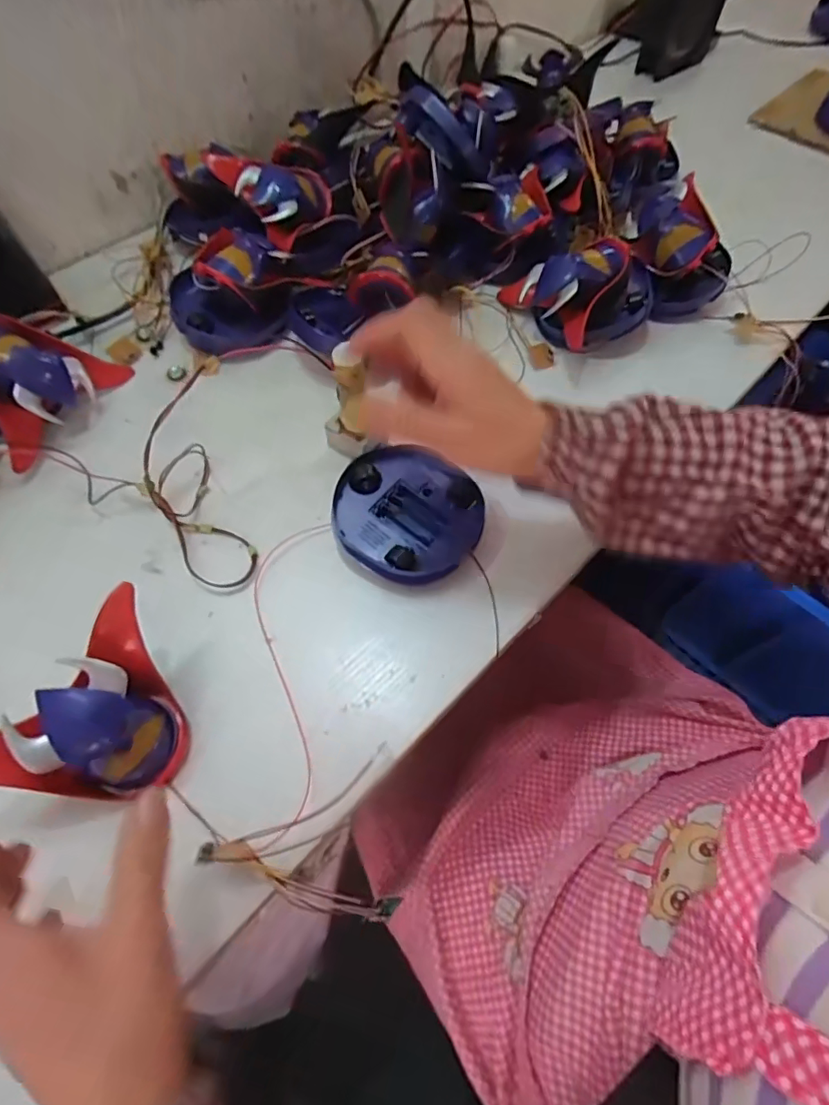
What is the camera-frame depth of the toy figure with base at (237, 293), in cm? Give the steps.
Edges: (227, 229), (227, 356)
True size across the line of sight ≈ 11.8 cm
Apparent size = 356 − 229 = 127 px
Focal length ≈ 530 px
Distance from the camera = focal length × true size ÷ apparent size = 530 × 11.8 ÷ 127 = 49.2 cm
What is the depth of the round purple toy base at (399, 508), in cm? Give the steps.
Edges: (331, 516), (485, 516)
True size across the line of sight ≈ 11.7 cm
Apparent size = 485 − 331 = 154 px
Distance from the camera = focal length × true size ÷ apparent size = 530 × 11.7 ÷ 154 = 40.3 cm
